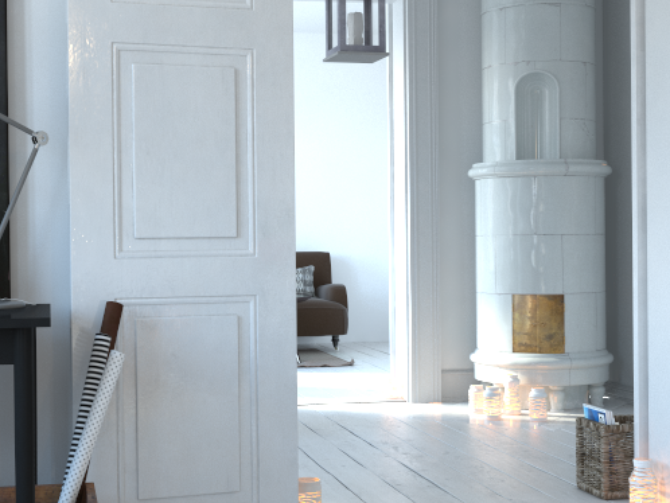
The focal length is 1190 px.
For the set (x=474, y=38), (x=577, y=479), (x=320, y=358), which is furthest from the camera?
(x=320, y=358)

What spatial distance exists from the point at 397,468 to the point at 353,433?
0.91m

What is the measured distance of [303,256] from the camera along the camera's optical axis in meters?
10.5

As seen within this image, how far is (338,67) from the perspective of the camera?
35.5 feet

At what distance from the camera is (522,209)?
6407 mm

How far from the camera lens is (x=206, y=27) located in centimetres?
341

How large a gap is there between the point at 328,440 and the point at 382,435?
282 mm

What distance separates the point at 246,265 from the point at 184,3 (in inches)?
30.4

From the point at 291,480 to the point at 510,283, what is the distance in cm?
316

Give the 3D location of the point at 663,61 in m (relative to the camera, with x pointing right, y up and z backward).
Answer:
(1.08, 0.63, -3.99)

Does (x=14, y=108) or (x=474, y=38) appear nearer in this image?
(x=14, y=108)

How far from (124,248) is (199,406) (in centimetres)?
51

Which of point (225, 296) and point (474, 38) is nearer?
point (225, 296)

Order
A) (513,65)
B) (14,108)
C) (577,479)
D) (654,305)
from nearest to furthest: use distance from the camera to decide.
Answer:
(14,108) → (654,305) → (577,479) → (513,65)

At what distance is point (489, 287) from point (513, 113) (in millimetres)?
948

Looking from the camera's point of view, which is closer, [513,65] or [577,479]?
[577,479]

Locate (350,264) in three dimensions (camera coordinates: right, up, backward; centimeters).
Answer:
(14, -12, -1087)

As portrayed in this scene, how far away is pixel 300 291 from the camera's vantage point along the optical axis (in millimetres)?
10271

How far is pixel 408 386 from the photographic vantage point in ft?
22.4

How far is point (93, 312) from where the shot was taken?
130 inches

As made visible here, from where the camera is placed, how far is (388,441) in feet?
18.0

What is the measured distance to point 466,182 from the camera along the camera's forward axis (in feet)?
22.7

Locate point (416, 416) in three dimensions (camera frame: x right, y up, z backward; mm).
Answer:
(424, -864, -6282)
